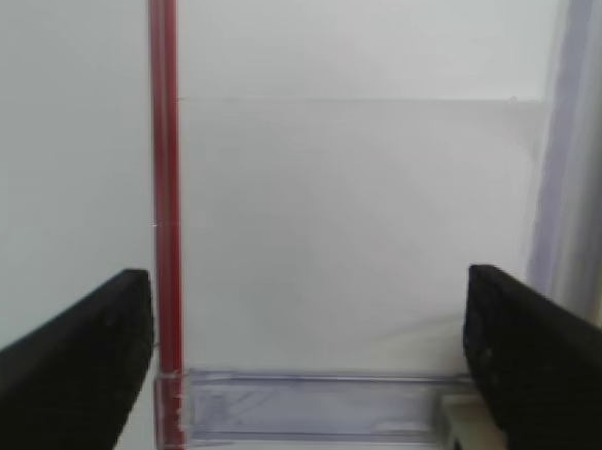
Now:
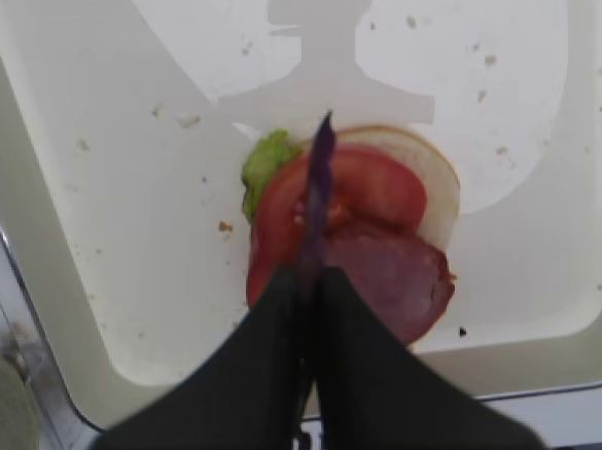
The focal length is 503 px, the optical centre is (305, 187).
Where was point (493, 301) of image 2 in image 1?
out of view
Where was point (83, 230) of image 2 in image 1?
out of view
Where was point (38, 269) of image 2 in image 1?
out of view
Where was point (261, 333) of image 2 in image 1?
on the gripper
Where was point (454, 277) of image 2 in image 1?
out of view
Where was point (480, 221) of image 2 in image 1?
out of view
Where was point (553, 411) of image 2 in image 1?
out of view
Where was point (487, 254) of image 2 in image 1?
out of view
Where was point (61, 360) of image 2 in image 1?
out of view
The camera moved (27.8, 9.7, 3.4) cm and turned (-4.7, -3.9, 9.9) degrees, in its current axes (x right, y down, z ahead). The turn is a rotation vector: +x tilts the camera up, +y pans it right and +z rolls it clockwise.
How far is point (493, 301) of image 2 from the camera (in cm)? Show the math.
Same point in image 1: out of view, so can't triangulate
Depth ≈ 22.8 cm
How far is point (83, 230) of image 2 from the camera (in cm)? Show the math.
Same point in image 1: out of view, so can't triangulate
Depth ≈ 22.5 cm
